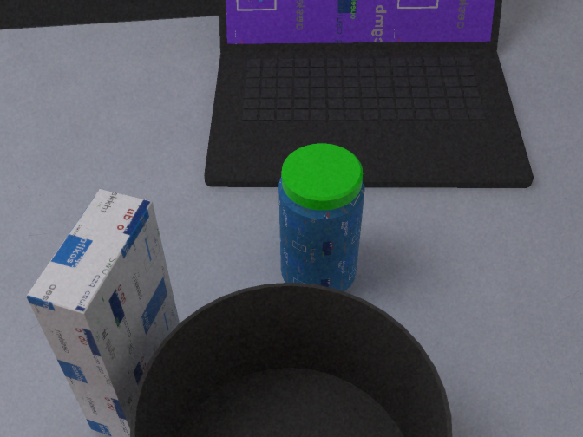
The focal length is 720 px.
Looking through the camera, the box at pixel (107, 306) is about 445 mm away.
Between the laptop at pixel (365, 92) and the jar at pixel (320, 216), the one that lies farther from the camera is the laptop.
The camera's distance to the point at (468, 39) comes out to 865 mm.
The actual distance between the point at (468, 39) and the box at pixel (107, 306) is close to 596 mm.
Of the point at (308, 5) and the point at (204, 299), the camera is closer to the point at (204, 299).
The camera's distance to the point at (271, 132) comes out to 776 mm.
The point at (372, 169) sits 737 mm from the camera.
